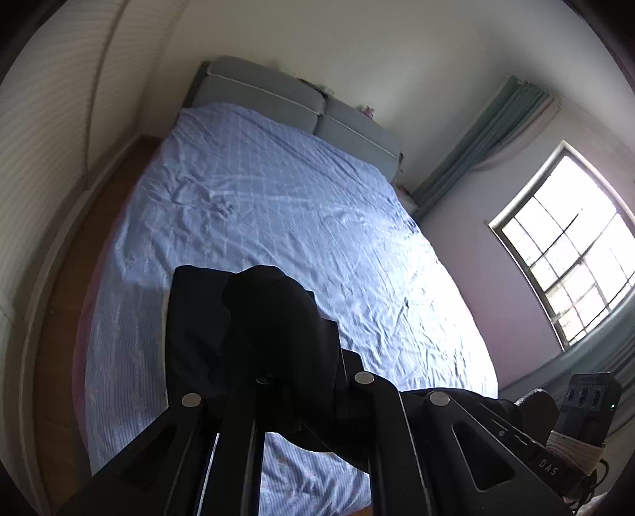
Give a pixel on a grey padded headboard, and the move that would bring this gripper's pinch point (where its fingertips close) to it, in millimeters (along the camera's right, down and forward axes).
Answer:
(301, 107), offset (-103, -1246, 1404)

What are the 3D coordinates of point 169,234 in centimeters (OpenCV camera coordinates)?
(-41.1, -10.1, 59.7)

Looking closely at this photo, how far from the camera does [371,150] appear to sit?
1.905 meters

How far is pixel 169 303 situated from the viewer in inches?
17.28

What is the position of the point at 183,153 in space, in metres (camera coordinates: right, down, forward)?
(-0.570, -0.504, 0.857)

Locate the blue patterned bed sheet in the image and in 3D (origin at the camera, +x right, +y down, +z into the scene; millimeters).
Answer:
(278, 206), at (-149, -254, 948)

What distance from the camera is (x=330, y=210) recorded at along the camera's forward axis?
115.3 cm

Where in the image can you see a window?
(571, 254)

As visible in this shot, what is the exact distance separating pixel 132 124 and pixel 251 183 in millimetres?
1527

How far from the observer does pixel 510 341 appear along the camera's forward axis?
1.583 meters

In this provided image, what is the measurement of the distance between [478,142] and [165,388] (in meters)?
2.987

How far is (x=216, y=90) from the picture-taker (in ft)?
4.017

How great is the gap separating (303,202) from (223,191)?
374 millimetres

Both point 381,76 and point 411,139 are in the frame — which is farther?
point 411,139

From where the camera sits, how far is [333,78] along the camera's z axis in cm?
162.1

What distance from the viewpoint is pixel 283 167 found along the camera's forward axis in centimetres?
118.8

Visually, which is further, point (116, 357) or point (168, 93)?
point (168, 93)

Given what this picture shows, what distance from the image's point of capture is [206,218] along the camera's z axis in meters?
0.709

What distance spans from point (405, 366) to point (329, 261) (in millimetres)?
468

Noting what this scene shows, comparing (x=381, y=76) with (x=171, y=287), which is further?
(x=381, y=76)
